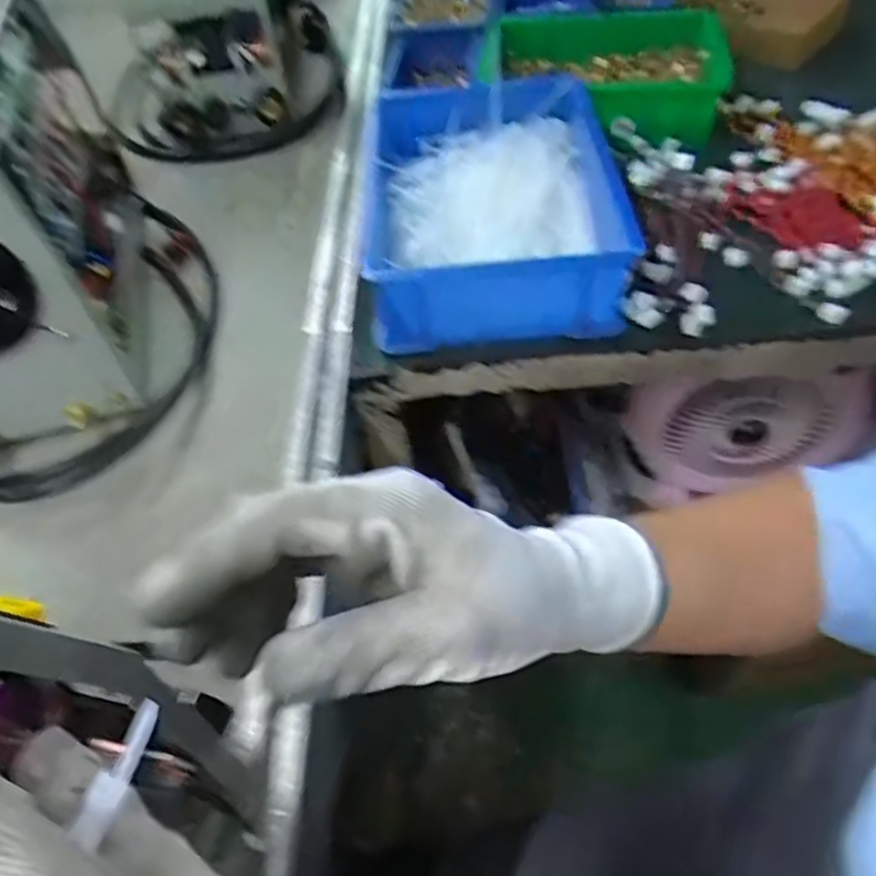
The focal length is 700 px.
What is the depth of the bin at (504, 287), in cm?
61.9
